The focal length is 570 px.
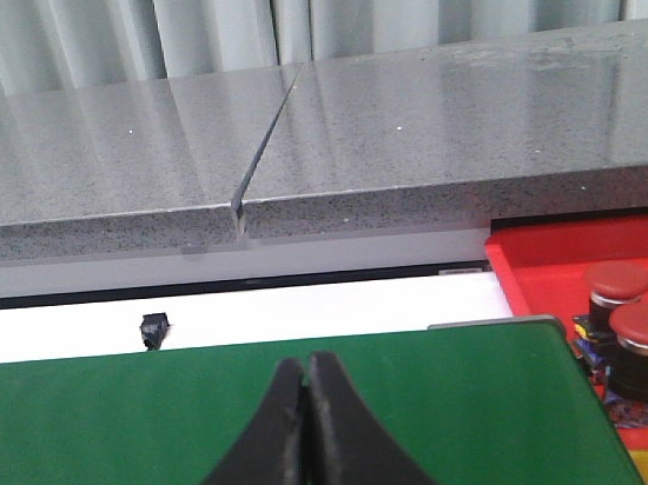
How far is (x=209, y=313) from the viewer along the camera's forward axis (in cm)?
52.2

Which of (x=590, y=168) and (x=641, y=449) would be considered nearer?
(x=641, y=449)

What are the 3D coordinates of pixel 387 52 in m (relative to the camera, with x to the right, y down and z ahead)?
(0.109, -0.331, 1.012)

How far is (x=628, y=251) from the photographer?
50.3 cm

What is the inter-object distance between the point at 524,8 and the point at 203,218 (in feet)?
2.473

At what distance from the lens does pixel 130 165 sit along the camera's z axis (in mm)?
627

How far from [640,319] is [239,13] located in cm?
86.4

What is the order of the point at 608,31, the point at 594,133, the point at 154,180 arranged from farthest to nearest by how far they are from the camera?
the point at 608,31, the point at 154,180, the point at 594,133

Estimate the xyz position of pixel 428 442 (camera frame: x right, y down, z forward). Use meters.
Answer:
(0.050, 0.095, 0.277)

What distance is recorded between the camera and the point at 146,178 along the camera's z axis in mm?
580

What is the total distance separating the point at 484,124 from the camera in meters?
0.597

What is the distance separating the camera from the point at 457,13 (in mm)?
1033

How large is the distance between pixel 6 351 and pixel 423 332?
1.250 ft

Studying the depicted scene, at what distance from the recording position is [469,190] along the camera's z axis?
47.9 cm

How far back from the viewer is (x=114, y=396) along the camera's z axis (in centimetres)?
33.3

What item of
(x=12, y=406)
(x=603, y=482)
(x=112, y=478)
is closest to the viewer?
(x=603, y=482)

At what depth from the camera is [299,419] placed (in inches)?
3.45

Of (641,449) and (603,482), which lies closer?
(603,482)

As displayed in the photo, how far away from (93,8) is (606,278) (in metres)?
0.999

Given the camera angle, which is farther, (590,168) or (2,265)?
(2,265)

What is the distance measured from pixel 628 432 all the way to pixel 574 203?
218 millimetres

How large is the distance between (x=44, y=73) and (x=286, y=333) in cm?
90.1

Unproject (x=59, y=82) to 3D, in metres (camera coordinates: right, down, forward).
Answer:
(-0.514, -0.310, 1.118)
